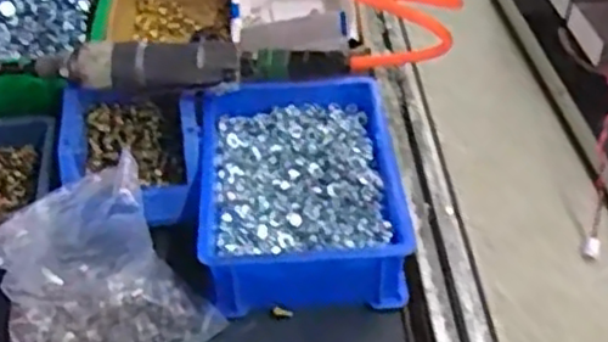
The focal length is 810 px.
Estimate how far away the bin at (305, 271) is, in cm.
63.7
